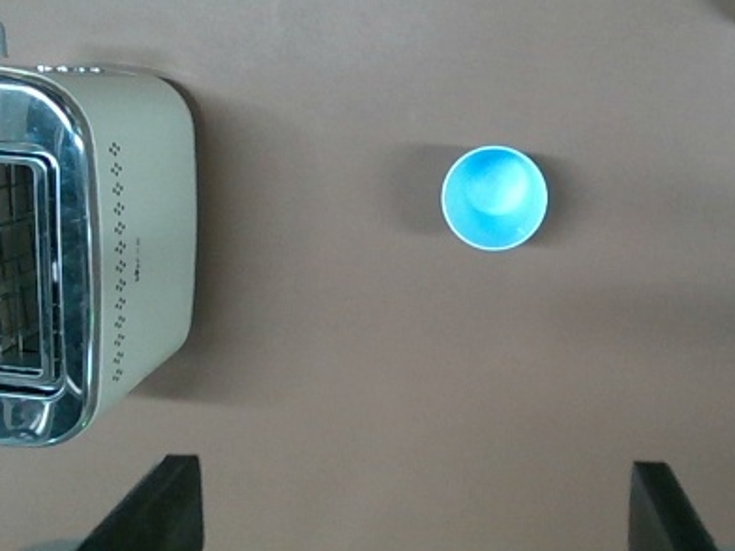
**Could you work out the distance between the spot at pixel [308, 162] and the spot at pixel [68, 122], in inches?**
approx. 8.1 in

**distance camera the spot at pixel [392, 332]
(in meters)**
approx. 0.651 m

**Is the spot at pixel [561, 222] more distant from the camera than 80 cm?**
no

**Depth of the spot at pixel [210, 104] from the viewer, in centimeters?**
approx. 62.6 cm

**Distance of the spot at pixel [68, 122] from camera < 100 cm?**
yes

